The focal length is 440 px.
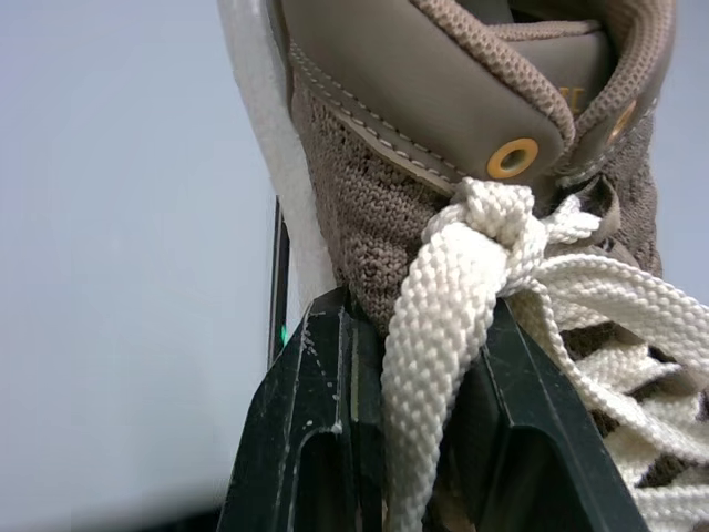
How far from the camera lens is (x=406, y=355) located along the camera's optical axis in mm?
65

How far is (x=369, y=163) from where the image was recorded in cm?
7.6

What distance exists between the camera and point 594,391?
0.085 metres

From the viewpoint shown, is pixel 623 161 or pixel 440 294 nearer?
pixel 440 294

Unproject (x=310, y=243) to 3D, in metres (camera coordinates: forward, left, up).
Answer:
(0.104, 0.011, 0.004)

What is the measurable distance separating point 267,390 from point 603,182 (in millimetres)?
77

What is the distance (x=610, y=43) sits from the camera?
0.081 metres

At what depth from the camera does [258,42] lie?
0.099 m

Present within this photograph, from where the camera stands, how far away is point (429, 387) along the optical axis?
63 millimetres

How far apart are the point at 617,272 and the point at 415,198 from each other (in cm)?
4.2

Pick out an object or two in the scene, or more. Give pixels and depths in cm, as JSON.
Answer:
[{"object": "large brown knit shoe", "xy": [465, 143], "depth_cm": 7.2}]

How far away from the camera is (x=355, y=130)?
0.074 metres

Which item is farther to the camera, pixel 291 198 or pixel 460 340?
pixel 291 198

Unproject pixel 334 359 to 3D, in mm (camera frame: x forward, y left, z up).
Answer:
(63, 3, -14)

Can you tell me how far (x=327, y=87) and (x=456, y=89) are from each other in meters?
0.022

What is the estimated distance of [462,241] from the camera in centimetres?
6.9

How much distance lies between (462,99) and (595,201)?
0.041 m
